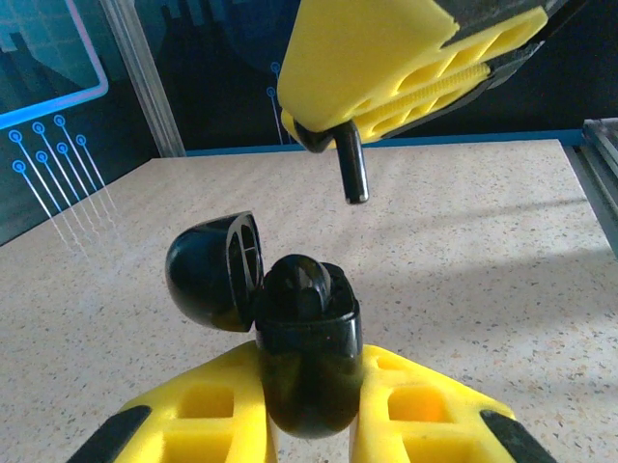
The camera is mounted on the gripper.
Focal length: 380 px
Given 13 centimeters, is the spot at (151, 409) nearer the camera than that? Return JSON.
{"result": true}

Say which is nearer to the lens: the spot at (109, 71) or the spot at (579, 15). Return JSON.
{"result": "spot at (579, 15)"}

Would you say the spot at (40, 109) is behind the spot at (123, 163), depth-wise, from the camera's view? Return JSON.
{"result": false}

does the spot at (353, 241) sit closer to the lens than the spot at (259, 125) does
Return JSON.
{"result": true}

